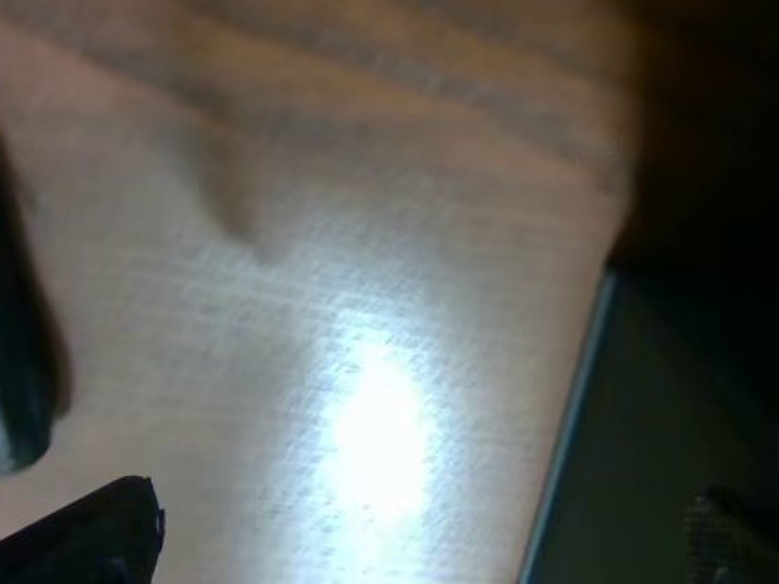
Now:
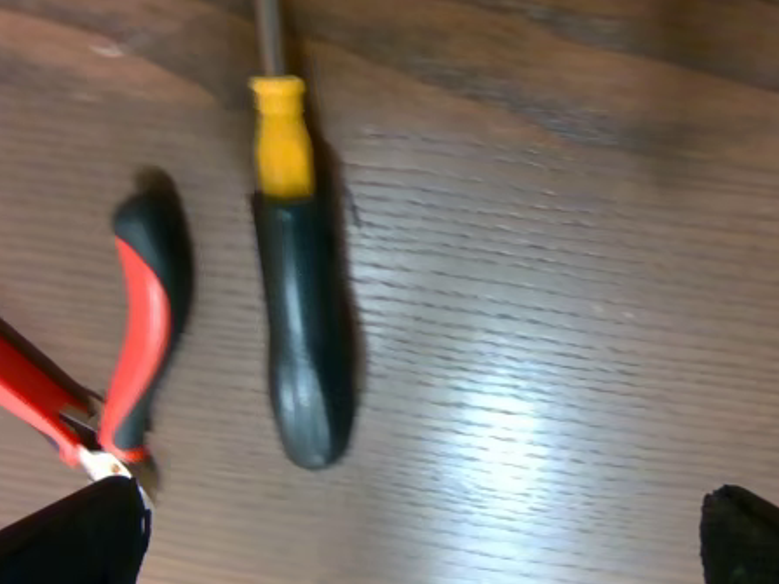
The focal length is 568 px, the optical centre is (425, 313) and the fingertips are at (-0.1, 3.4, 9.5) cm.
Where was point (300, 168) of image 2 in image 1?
out of view
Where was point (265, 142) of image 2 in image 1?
out of view
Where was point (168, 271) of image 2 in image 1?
out of view
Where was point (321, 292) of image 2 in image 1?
out of view
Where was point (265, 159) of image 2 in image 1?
out of view
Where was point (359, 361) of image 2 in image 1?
[61, 358]
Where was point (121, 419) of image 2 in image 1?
out of view
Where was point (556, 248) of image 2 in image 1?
[255, 238]
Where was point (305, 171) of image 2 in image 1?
out of view
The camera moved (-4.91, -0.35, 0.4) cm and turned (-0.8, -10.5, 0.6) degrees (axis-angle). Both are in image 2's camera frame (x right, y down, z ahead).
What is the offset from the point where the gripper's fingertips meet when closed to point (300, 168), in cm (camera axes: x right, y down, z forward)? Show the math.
Match in image 1: out of view, so can't triangulate
Depth by eye ~ 12.3 cm
Right of the camera = (x - centre x) * depth / focal length = (300 - 425) * 12.3 / 568 = -2.7 cm
Down from the camera = (y - centre y) * depth / focal length = (168 - 313) * 12.3 / 568 = -3.1 cm
Offset = (right, down, depth) - fingertips = (-2.7, -3.1, 12.3) - (-0.1, 3.4, 9.5) = (-2.6, -6.5, 2.8) cm
Is that point where the fingertips would close? no
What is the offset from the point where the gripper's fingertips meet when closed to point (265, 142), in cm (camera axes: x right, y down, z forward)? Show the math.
Match in image 1: out of view, so can't triangulate
Depth by eye ~ 12.1 cm
Right of the camera = (x - centre x) * depth / focal length = (265 - 425) * 12.1 / 568 = -3.4 cm
Down from the camera = (y - centre y) * depth / focal length = (142 - 313) * 12.1 / 568 = -3.6 cm
Offset = (right, down, depth) - fingertips = (-3.4, -3.6, 12.1) - (-0.1, 3.4, 9.5) = (-3.3, -7.0, 2.6) cm
Is that point where the fingertips would close? no
